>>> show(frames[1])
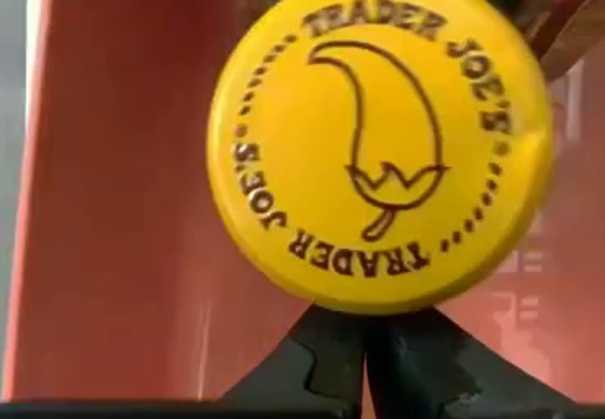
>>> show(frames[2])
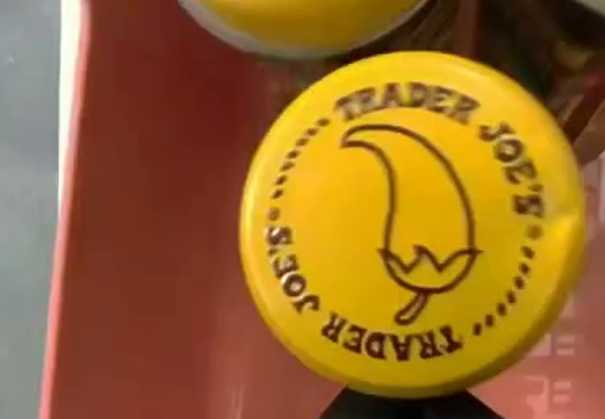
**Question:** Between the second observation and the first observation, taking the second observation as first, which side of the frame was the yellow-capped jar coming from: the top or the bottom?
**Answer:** The bottom

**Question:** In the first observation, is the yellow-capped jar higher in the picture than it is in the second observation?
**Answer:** Yes

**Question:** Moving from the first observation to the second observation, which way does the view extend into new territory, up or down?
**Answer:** Up

